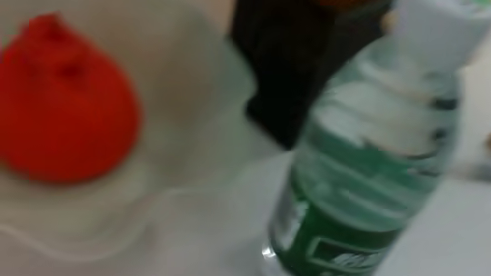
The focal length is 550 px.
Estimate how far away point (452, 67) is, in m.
0.18
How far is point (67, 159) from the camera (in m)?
0.28
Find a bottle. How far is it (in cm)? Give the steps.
Position in the image: (378, 135)
Endpoints: (312, 110), (443, 173)
Apparent span = √((443 - 312)² + (173 - 110)²) = 145 px
Real span ≈ 5.6 cm
Distance from the camera = focal length · real span / apparent span = 550 · 5.6 / 145 = 21.2 cm
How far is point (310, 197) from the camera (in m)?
0.23
